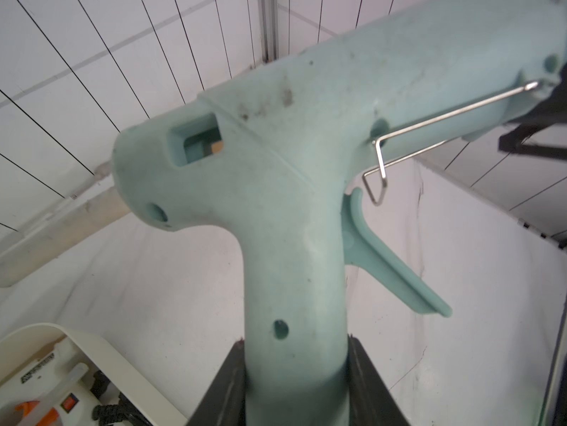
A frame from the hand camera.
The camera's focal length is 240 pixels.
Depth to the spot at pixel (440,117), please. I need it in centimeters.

Its depth is about 6.7 cm.

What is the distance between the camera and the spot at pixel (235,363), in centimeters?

I'd say 7.8 cm.

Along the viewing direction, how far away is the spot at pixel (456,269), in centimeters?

Around 35.1 cm.

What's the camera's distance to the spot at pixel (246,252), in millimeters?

The depth is 75 mm.

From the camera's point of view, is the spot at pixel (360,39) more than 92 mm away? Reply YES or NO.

NO.

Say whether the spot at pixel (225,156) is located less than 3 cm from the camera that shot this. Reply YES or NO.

NO.

